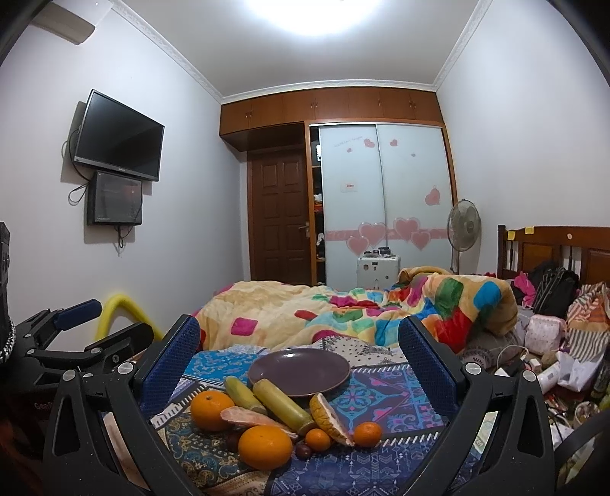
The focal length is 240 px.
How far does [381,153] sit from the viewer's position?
212.3 centimetres

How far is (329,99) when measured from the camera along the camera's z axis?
2.132 m

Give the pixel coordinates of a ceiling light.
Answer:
(305, 12)

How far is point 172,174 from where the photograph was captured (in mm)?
1644

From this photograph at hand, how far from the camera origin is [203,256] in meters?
2.125

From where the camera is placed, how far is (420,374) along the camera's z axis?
0.277ft

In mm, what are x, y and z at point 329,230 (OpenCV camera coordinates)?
(305, -219, 2290)

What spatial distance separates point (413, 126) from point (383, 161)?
567 mm

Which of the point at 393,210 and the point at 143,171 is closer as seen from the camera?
the point at 143,171

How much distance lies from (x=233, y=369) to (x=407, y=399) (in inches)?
13.80

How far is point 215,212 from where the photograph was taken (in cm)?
237.6

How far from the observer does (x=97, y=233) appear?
955 millimetres

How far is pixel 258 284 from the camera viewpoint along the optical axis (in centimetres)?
115.8

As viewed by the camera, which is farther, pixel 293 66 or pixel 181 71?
pixel 293 66

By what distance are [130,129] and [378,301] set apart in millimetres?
1775

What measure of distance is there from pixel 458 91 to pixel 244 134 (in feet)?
7.756

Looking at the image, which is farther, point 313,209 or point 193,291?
point 313,209

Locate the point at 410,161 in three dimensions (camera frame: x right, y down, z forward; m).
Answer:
(1.130, -0.923, 2.065)
